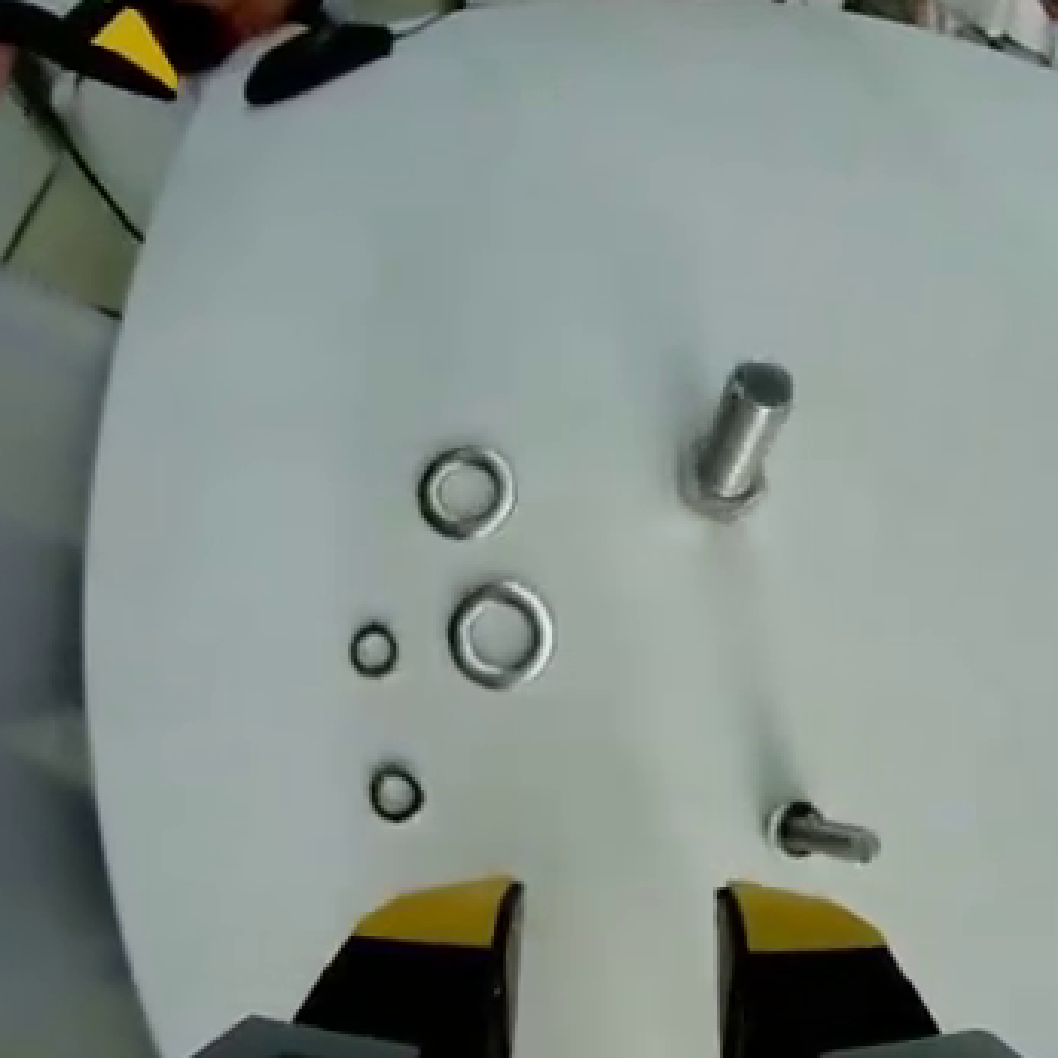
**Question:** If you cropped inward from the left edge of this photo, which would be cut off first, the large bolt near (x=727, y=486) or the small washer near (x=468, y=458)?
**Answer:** the small washer

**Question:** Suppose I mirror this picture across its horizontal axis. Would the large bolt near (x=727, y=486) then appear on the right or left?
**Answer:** right

